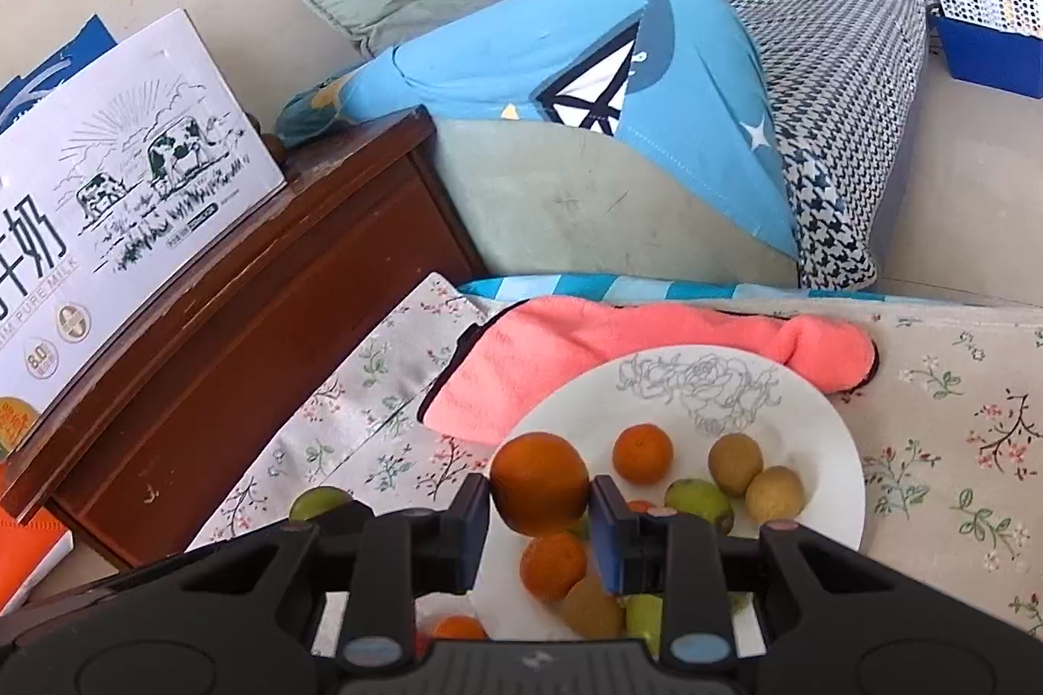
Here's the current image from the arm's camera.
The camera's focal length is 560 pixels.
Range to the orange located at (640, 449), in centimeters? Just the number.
27.2

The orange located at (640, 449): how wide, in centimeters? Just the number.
3.0

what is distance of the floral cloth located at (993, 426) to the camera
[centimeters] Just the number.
21.7

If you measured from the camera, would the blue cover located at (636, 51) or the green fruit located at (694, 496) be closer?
green fruit

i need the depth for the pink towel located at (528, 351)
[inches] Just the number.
14.9

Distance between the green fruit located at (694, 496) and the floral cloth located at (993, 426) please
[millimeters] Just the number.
172

